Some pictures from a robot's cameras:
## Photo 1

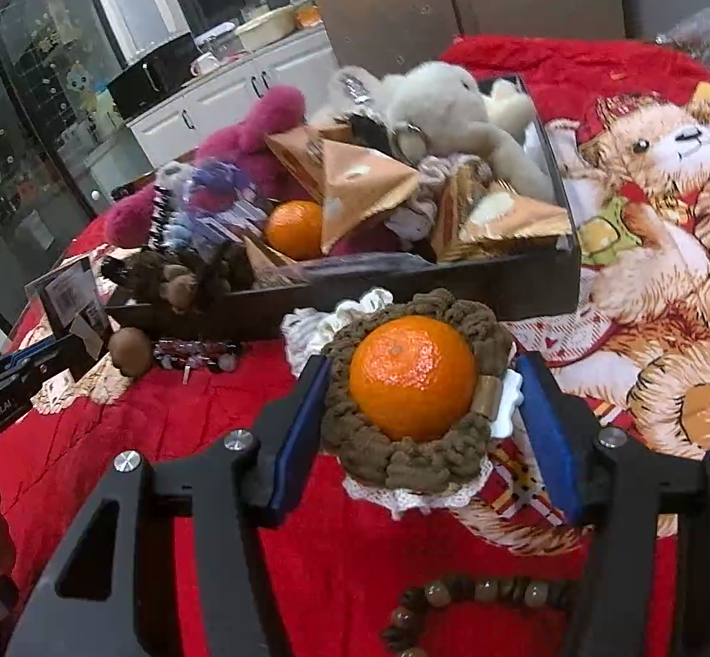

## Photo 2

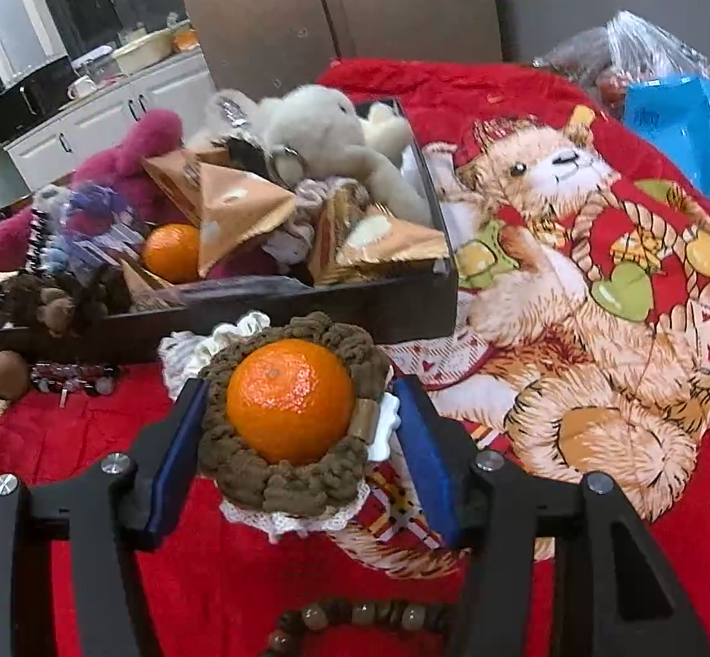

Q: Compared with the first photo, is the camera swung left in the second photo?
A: No
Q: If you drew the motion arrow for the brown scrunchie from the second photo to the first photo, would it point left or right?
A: Right
